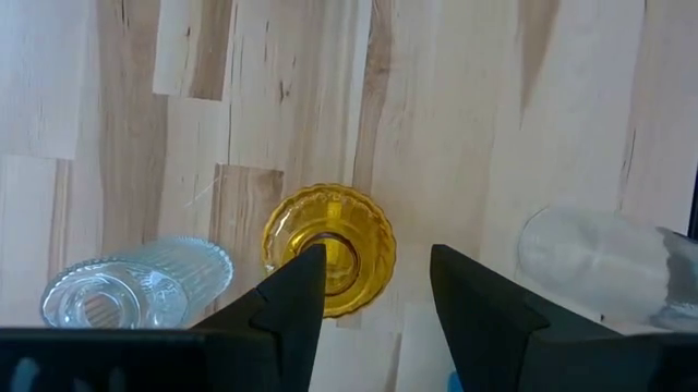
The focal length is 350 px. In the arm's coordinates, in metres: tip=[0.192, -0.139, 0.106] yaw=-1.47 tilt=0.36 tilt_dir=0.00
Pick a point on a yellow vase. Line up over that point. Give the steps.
Yellow vase: pixel (328, 216)
Going straight down, the gripper lands at: (374, 247)
Error right in the picture ≈ -0.019 m
Error up in the picture ≈ 0.013 m
Picture right, in the arm's axes = (cos(yaw), sin(yaw)) = (cos(-1.47), sin(-1.47)) = (0.101, -0.995)
Picture up, in the arm's axes = (-sin(yaw), cos(yaw)) = (0.995, 0.101)
Move = error right × picture right + error up × picture up = -0.019 × (0.101, -0.995) + 0.013 × (0.995, 0.101) = (0.011, 0.020) m
Goal = tip + move = (0.192, -0.139) + (0.011, 0.020) = (0.203, -0.119) m
Length of the move = √(0.011² + 0.020²) = 0.023 m
Lined up already (within 0.02 m)? 0.023 ≥ 0.02, so no
